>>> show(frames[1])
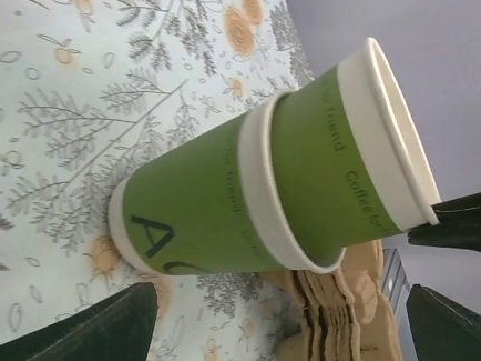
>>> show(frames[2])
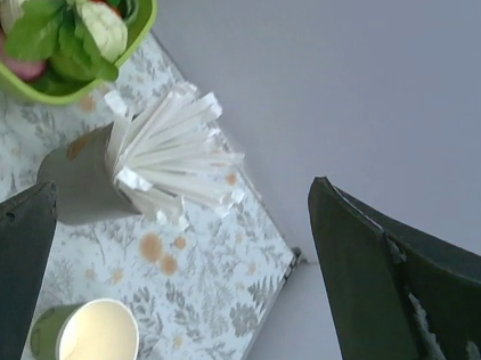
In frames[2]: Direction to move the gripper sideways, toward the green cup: left.
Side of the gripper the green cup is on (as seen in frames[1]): right
